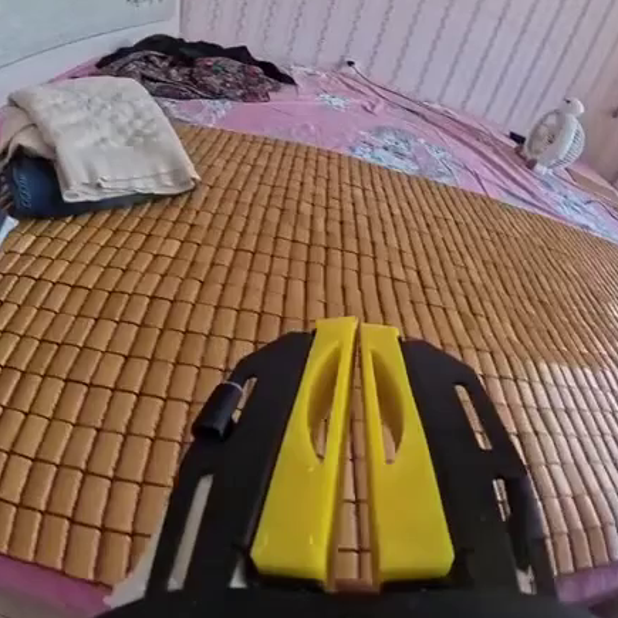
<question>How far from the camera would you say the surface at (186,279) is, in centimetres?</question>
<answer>59.4 cm</answer>
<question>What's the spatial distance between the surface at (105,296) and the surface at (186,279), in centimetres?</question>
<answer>12.3 cm</answer>
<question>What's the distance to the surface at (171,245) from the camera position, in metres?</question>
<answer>0.650 m</answer>
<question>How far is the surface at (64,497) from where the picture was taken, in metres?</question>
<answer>0.332 m</answer>
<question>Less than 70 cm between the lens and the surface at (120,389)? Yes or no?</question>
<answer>yes</answer>
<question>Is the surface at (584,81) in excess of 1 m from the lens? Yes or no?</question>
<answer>yes</answer>
